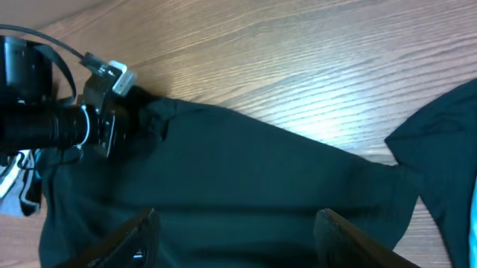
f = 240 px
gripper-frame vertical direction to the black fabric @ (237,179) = down
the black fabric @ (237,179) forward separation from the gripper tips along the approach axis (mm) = 243
